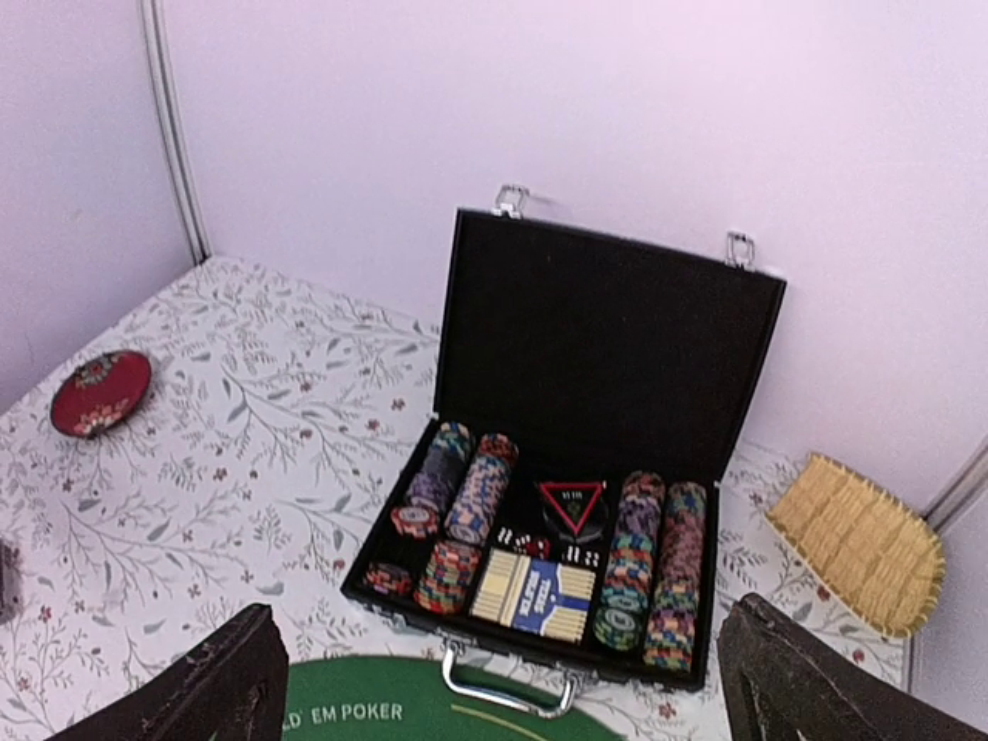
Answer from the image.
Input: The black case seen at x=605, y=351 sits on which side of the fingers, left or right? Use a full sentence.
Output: To line up with the black case seen at x=605, y=351, the gripper must shift right.
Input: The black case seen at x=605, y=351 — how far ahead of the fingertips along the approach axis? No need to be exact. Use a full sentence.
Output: Ignoring sideways offset, the black case seen at x=605, y=351 is ahead of the fingertips along the gripper's axis by 0.36 m.
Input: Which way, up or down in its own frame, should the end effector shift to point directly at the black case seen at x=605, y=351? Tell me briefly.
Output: It's down in the gripper's frame.
